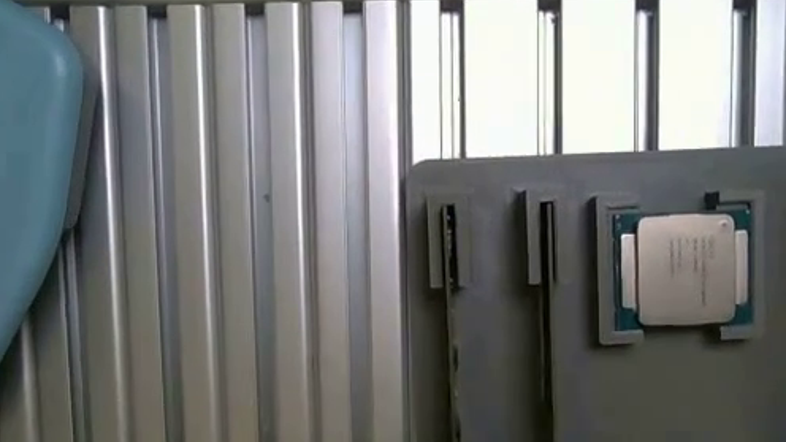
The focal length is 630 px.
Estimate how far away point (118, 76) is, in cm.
25.5
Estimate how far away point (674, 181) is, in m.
0.249
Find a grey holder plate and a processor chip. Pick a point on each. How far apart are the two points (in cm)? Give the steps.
Grey holder plate: pixel (679, 417), depth ≈ 25.4 cm
Processor chip: pixel (688, 282), depth ≈ 23.7 cm
Offset in the image plane ≈ 5.5 cm
Depth offset = 25.4 − 23.7 = 1.7 cm
Distance = √(offset in the image plane² + depth offset²) = √(5.5² + 1.7²) = 5.8 cm
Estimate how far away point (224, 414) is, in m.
0.263
